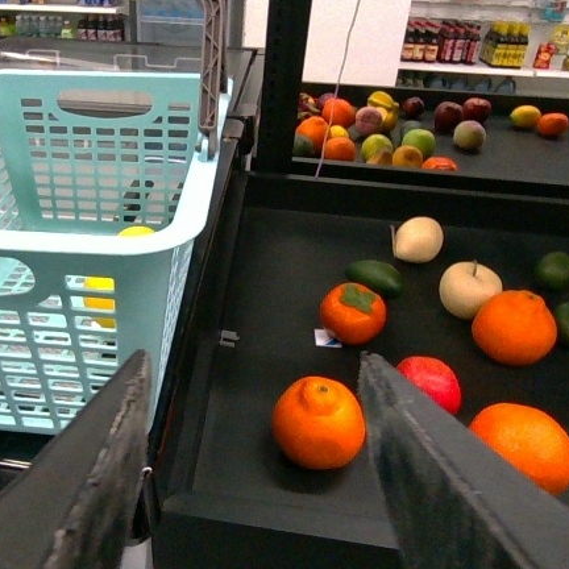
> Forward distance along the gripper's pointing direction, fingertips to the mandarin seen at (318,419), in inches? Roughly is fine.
Estimated 11 in.
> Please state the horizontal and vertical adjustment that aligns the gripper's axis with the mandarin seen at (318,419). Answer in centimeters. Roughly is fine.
Shift 10 cm right and 31 cm down.
